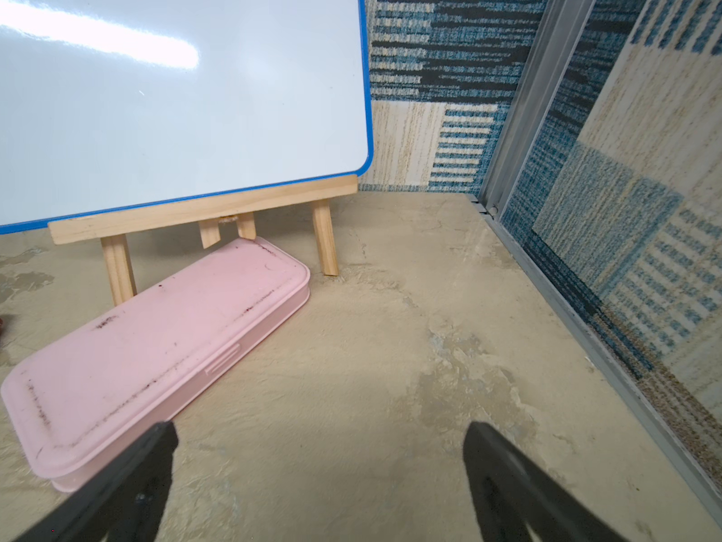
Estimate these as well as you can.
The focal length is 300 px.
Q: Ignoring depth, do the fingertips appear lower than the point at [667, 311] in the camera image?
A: yes
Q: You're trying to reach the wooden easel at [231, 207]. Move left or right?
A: left
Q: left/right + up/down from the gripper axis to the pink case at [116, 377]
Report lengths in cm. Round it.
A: 13 to the left, then 5 down
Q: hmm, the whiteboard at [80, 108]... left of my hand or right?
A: left
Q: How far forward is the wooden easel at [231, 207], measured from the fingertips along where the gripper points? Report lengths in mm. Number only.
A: 167
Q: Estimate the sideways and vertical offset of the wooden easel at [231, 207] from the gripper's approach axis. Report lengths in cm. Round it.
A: 7 to the left, then 2 up
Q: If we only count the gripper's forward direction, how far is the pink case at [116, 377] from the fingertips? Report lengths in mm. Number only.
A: 75
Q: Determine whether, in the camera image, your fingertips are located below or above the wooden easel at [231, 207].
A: below
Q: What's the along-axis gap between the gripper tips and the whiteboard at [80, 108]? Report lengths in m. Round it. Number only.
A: 0.16
